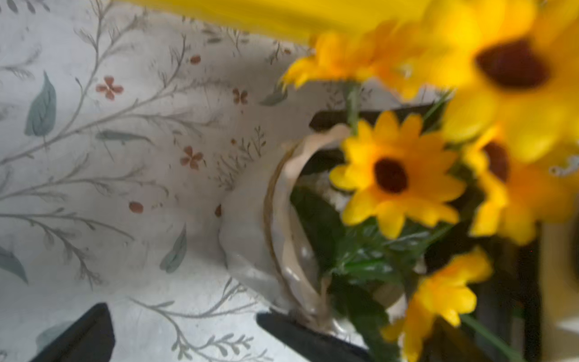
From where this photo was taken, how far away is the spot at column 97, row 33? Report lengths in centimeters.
16.7 centimeters

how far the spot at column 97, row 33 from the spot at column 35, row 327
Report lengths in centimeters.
15.3 centimeters

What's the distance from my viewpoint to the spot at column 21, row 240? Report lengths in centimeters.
14.3 centimeters

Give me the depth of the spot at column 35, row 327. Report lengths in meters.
0.143 meters

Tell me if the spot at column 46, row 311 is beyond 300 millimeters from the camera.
nope

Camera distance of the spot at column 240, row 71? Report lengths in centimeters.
21.0 centimeters

